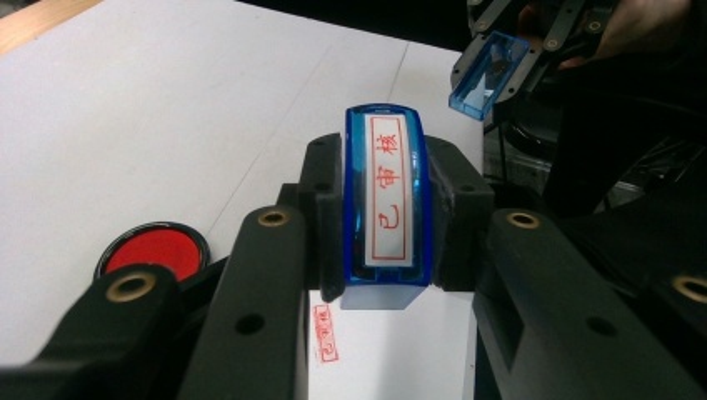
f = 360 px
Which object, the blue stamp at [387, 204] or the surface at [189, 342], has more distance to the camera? The blue stamp at [387, 204]
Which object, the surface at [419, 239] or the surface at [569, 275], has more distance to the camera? The surface at [419, 239]
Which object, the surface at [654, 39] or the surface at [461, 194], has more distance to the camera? The surface at [654, 39]
